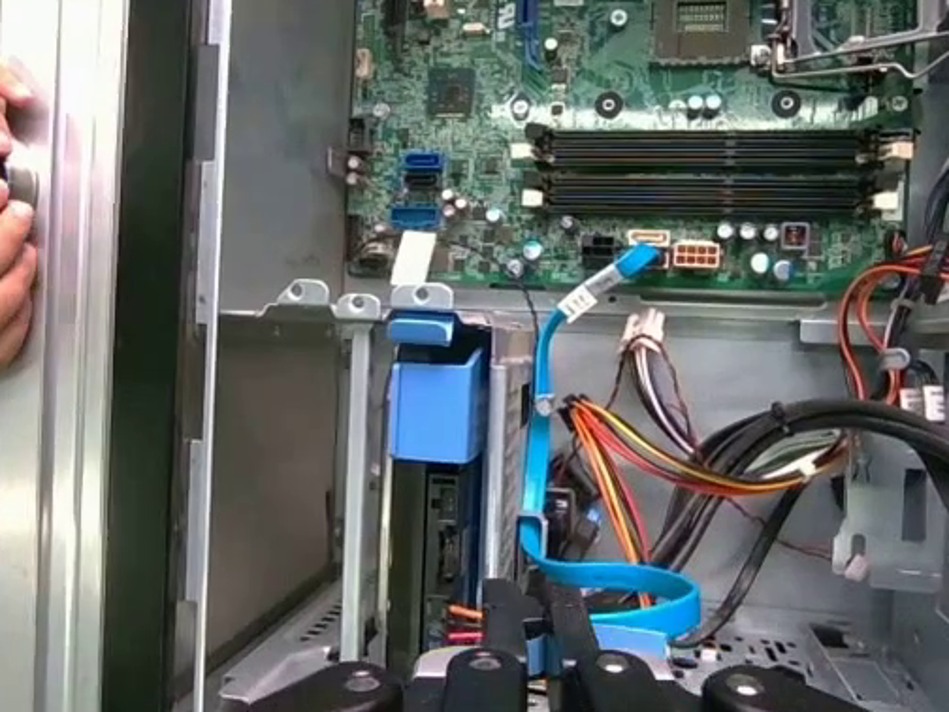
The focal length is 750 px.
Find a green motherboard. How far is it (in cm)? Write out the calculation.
Position in the image: (569, 97)
Endpoints: (354, 68), (912, 86)
Apparent size = √((912 - 354)² + (86 - 68)²) = 558 px
True size ≈ 24.3 cm
Depth = focal length × true size / apparent size = 750 × 24.3 / 558 = 32.7 cm
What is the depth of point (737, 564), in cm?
33.0
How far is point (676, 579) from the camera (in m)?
0.211
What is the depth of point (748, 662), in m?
0.300
